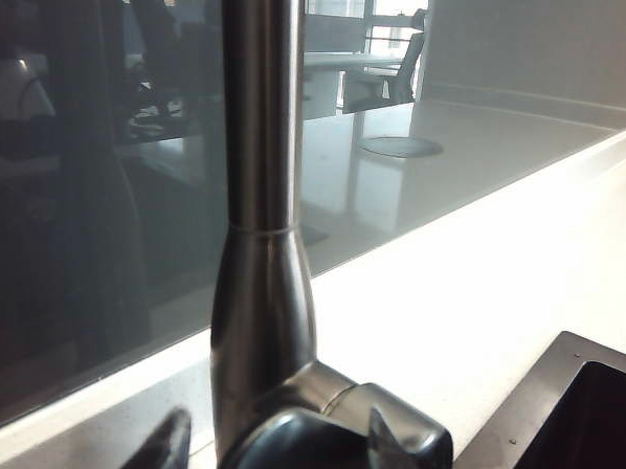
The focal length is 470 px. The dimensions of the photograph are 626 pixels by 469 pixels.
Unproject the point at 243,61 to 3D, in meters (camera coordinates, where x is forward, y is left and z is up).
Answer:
(0.139, 0.020, 0.050)

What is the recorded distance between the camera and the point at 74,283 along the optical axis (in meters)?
0.201

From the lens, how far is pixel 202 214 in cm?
23.7

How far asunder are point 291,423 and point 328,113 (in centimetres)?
22.0

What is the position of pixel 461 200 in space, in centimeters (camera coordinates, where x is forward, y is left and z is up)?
(45.3, -14.2, 3.3)

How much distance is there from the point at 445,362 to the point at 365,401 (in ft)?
0.570

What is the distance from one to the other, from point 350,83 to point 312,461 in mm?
235

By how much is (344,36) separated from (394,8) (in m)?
0.048

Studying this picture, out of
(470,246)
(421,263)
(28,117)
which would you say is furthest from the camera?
(470,246)

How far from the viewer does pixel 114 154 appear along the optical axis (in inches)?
7.71

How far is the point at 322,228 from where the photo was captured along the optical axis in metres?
0.312

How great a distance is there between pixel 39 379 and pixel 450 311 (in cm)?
28.7

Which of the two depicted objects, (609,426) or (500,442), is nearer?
(500,442)

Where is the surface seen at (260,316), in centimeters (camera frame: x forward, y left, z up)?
(17.1, 1.9, -3.0)

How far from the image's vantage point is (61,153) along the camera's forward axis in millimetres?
181

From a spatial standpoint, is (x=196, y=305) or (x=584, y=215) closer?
(x=196, y=305)

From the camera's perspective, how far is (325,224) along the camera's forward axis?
311 millimetres

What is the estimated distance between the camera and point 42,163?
0.583 ft

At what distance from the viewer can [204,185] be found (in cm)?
23.3

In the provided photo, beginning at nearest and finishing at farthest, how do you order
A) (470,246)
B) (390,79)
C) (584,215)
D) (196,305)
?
1. (196,305)
2. (390,79)
3. (470,246)
4. (584,215)

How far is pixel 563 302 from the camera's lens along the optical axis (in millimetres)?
400

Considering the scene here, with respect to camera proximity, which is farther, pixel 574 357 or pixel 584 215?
pixel 584 215

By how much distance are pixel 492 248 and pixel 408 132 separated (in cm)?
20.1
